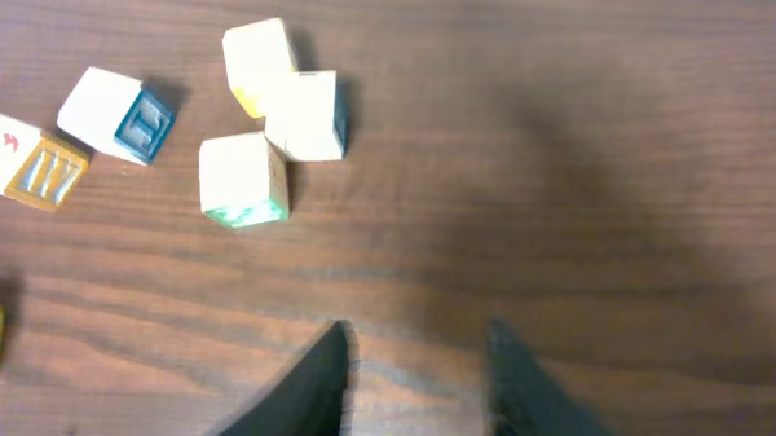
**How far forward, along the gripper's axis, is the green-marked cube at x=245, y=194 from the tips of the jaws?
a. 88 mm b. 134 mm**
a

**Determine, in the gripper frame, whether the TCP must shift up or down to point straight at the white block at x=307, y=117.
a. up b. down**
a

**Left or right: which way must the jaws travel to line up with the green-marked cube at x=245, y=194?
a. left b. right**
a

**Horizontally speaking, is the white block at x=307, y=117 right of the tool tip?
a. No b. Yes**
a

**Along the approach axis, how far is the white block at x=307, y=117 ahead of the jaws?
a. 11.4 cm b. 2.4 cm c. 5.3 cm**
a

